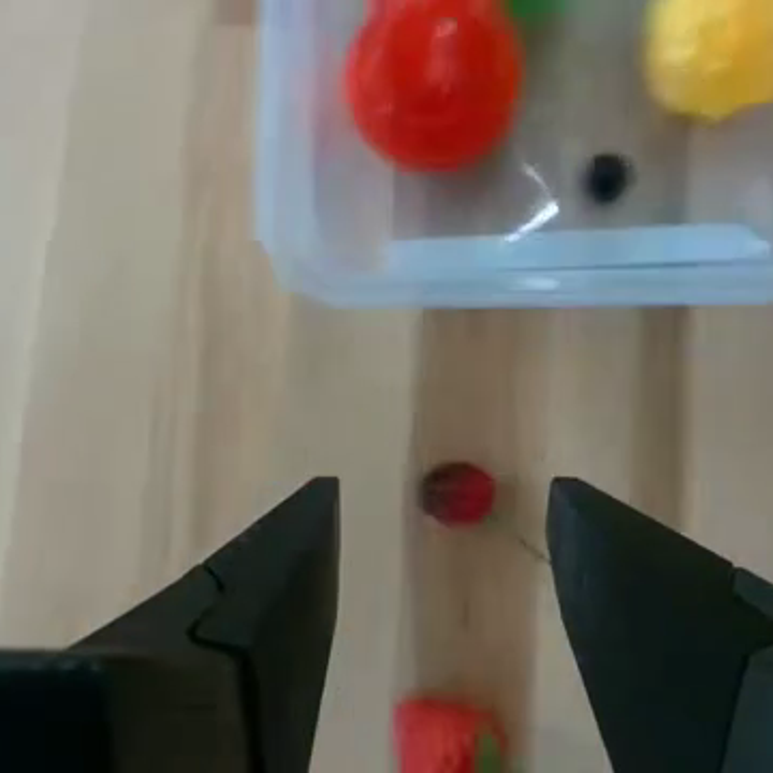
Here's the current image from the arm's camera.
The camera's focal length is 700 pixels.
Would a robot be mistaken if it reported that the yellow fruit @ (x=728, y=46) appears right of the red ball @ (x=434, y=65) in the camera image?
no

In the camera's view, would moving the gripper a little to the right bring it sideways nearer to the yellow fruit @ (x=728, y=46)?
yes

